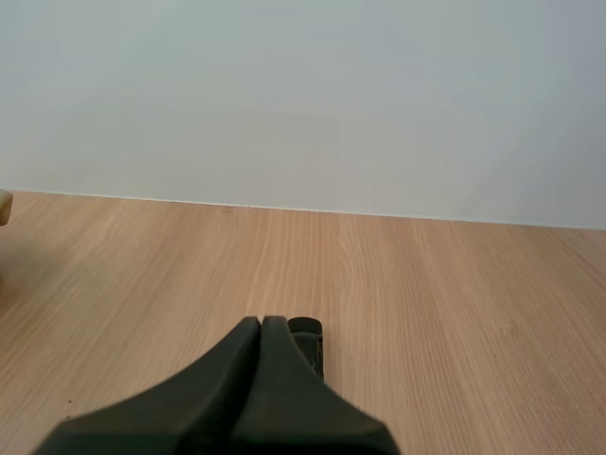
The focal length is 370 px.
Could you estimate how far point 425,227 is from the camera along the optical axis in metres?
0.42

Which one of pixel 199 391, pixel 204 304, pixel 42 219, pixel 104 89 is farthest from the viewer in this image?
pixel 42 219

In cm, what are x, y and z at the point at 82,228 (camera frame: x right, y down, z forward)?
(-23.9, -0.3, 39.2)

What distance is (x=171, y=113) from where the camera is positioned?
1.265 ft

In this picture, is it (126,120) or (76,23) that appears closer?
(76,23)

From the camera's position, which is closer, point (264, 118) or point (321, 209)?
point (264, 118)

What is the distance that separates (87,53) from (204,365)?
395 millimetres

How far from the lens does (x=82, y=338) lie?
0.27m

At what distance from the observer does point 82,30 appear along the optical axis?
34.5 centimetres

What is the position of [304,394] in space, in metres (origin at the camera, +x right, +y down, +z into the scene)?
(0.000, 0.030, 0.067)

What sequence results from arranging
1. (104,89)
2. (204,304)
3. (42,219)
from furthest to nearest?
(42,219) → (104,89) → (204,304)

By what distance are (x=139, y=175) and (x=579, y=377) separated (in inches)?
18.12

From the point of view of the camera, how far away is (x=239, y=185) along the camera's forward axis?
1.407 feet

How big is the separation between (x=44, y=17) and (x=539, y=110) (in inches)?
19.02

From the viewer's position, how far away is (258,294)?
32.0cm

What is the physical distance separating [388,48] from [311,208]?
188mm

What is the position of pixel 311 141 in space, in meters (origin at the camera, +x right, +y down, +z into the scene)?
(0.007, -0.096, 0.392)

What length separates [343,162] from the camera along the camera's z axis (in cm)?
40.4

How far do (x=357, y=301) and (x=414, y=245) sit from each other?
113 millimetres

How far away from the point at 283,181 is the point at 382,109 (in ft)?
0.43

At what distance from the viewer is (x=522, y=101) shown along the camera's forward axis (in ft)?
1.16

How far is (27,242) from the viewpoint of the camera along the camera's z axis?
367 mm

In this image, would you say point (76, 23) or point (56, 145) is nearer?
point (76, 23)
